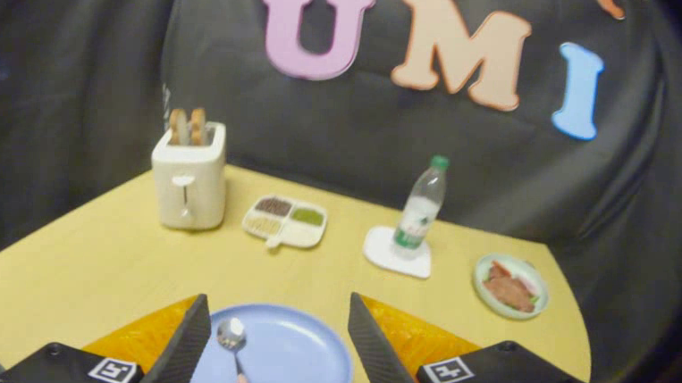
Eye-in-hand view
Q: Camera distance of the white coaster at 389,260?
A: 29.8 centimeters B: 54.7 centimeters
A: B
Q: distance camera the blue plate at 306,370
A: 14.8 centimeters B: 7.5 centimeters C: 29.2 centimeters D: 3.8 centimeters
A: C
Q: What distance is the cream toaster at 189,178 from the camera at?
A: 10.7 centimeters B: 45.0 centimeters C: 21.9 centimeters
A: B
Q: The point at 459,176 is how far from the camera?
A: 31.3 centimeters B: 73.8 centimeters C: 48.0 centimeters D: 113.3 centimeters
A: B
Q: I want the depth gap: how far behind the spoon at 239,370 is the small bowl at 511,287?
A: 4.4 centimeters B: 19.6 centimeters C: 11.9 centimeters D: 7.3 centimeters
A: B
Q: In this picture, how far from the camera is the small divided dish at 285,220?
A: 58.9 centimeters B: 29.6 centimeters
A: A
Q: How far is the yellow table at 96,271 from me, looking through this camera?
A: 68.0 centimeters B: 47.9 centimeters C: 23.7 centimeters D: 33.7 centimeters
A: D
